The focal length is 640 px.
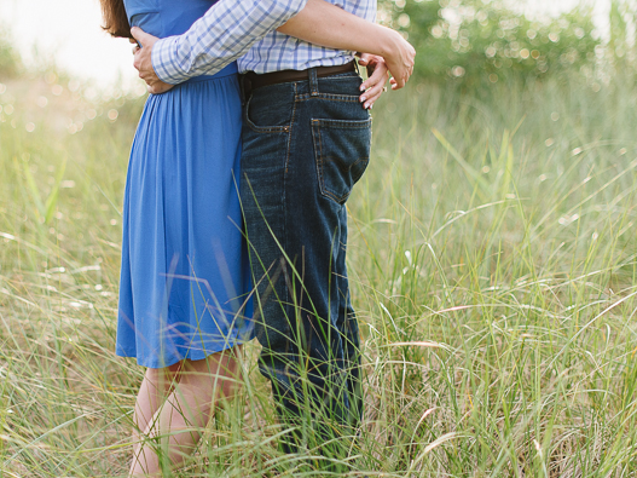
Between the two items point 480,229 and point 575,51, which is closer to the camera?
point 480,229

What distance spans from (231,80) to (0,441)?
3.28 feet

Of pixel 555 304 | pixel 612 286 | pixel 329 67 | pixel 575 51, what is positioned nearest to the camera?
pixel 329 67

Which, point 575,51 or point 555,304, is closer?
point 555,304

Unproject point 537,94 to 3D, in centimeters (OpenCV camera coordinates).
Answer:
(152, -101, 463)

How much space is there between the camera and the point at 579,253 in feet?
8.15

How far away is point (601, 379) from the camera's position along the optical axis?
1.64 meters

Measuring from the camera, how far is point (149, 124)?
1.42m

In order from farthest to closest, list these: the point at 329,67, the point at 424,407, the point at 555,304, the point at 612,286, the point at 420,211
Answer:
the point at 420,211 > the point at 612,286 > the point at 555,304 > the point at 424,407 > the point at 329,67

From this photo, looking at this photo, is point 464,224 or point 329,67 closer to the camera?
point 329,67

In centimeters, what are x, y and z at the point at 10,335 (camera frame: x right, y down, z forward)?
(-93, 29, 187)

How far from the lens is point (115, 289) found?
235 cm

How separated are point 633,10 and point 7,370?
467cm

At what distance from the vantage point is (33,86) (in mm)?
6186

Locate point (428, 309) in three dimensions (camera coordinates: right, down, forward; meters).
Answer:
(0.31, 0.20, 1.84)

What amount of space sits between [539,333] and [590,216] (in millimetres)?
1201

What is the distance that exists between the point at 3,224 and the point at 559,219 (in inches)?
94.0

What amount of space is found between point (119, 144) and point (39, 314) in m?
2.56

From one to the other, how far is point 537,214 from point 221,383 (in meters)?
1.91

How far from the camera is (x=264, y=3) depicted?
3.78 feet

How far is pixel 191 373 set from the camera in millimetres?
1392

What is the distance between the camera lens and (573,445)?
165 cm

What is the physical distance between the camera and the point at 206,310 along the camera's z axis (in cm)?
136
